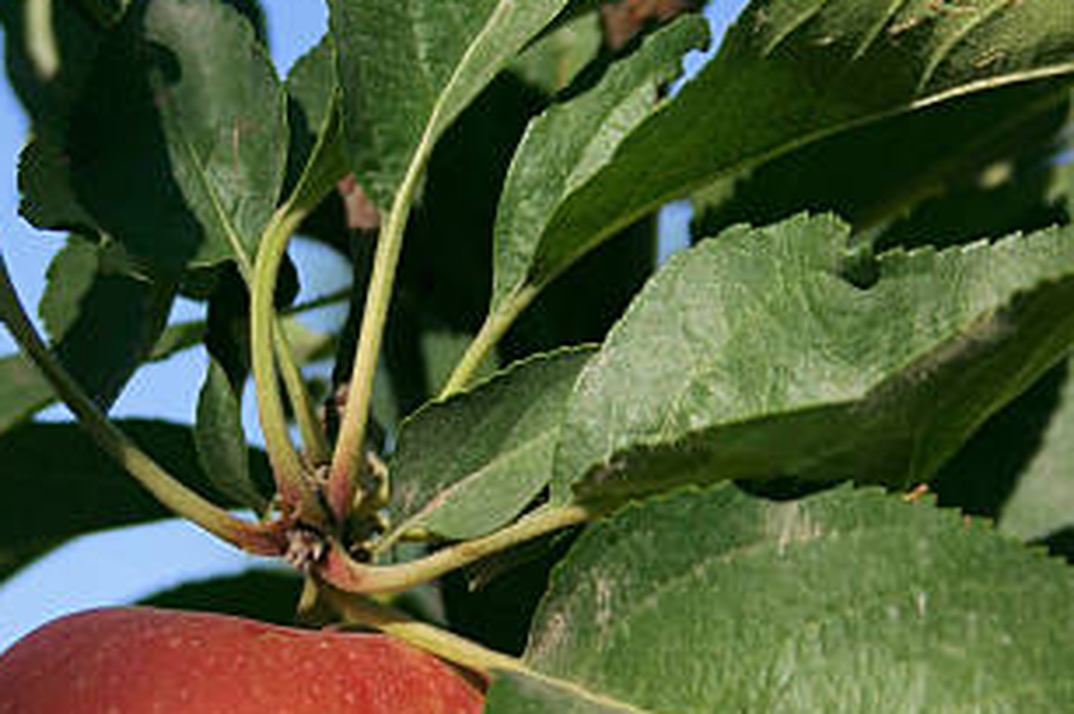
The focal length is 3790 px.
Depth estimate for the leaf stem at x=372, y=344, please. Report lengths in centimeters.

approximately 42.7 centimeters

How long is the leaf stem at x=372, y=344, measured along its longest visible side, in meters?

approximately 0.041 meters

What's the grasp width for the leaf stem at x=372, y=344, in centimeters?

approximately 0.3 centimeters

